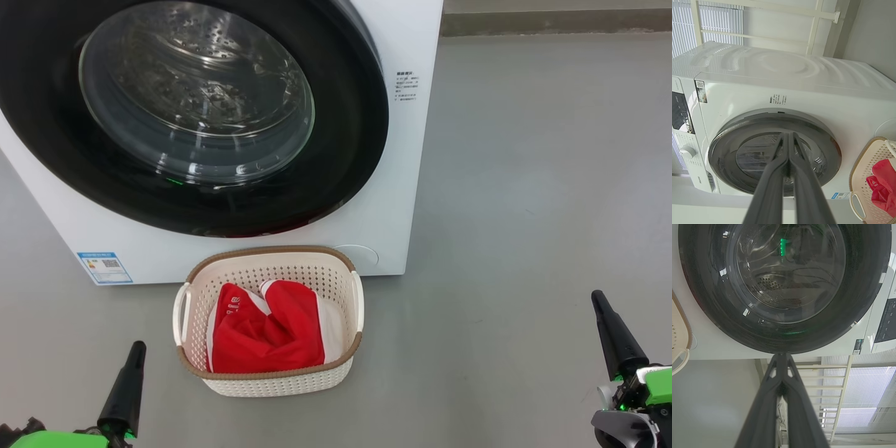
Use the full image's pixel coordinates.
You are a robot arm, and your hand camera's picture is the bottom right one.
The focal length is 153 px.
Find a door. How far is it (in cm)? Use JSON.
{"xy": [707, 301], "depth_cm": 38.9}
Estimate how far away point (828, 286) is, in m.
0.400
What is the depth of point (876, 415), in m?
2.228
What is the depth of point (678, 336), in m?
0.453
